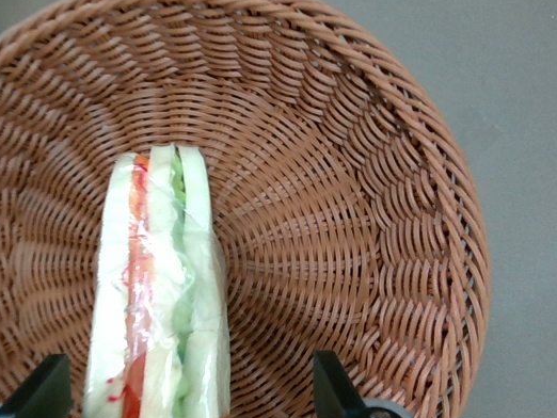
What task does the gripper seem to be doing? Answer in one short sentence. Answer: It seems to be picking up a sandwich from a basket or placing it there.
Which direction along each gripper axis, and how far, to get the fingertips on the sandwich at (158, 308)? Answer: 1.0 cm to the left / 1.7 cm up / 1.0 cm back
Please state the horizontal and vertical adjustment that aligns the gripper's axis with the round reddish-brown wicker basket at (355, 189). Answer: 8.8 cm to the right / 5.0 cm up
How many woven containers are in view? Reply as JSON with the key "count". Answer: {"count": 1}
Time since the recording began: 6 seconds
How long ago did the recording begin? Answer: 6 seconds
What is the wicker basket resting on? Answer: A plain grey surface
